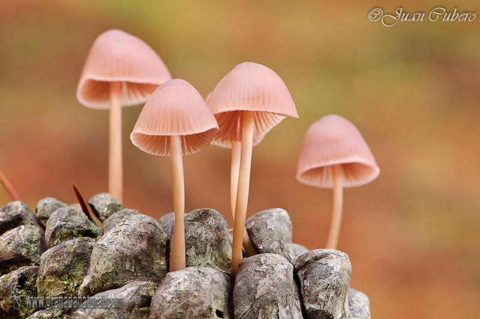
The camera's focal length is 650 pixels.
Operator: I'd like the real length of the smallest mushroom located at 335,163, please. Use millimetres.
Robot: roughly 26 millimeters
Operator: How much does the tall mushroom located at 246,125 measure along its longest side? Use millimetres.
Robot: roughly 32 millimeters
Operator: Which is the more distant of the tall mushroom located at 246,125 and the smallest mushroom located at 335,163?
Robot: the smallest mushroom
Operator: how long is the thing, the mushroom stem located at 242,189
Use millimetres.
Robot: roughly 25 millimeters
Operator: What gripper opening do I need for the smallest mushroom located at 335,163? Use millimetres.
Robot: roughly 15 millimeters
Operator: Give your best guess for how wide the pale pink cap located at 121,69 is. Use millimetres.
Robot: roughly 16 millimeters
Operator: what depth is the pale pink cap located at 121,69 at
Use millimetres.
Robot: roughly 123 millimeters
